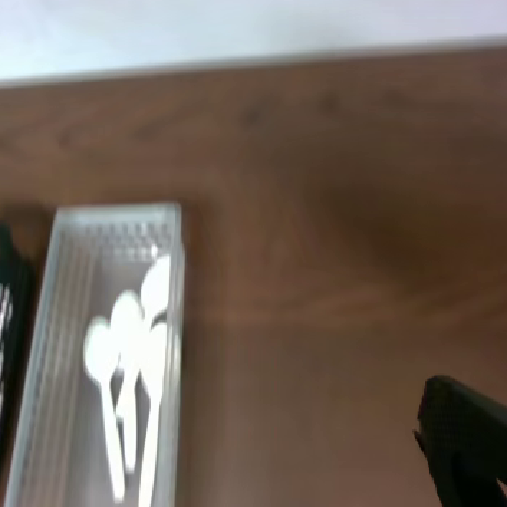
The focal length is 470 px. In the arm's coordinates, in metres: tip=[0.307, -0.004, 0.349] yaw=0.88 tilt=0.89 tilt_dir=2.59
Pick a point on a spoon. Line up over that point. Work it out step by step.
Spoon: pixel (102, 343)
Where the gripper would land: (263, 460)
Gap right in the image ~ -0.156 m
Gap up in the image ~ 0.107 m
Image right, in the arm's axes = (cos(yaw), sin(yaw)) = (cos(0.88), sin(0.88)) = (0.637, 0.771)
Image up, in the arm's axes = (-sin(yaw), cos(yaw)) = (-0.771, 0.637)
Move = gap right * image right + gap up * image up = -0.156 * (0.637, 0.771) + 0.107 * (-0.771, 0.637) = (-0.182, -0.052) m
Goal = tip + move = (0.307, -0.004) + (-0.182, -0.052) = (0.125, -0.056) m
Distance to move = sqrt((-0.182)**2 + (-0.052)**2) = 0.189 m
Lined up before moving (within 0.02 m)? 0.189 >= 0.02, so no
